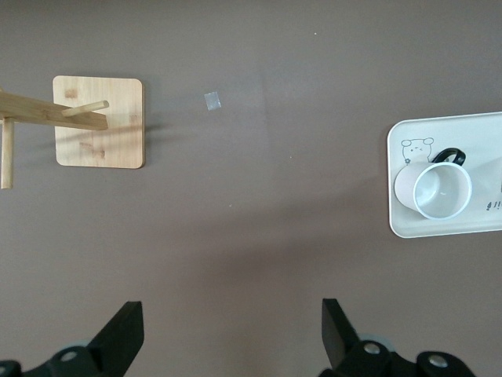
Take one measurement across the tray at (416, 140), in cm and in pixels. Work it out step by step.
Actual size: about 22.1 cm
Edges: (443, 117), (447, 234)
Size in pixels = sqrt((447 - 443)^2 + (234 - 117)^2) = 117 px
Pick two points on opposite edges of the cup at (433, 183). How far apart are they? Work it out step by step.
Actual size: about 10.0 cm
Edges: (425, 162), (448, 218)
Size in pixels = sqrt((448 - 425)^2 + (218 - 162)^2) = 61 px
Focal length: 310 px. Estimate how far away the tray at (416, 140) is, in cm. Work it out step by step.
Distance from the camera = focal length * actual size / size in pixels = 310 * 22.1 / 117 = 58.6 cm
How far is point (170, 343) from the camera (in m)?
0.62
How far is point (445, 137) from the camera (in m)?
0.56
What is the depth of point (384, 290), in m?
0.60
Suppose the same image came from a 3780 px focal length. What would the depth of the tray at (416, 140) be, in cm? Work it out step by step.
Distance from the camera = focal length * actual size / size in pixels = 3780 * 22.1 / 117 = 714.0 cm
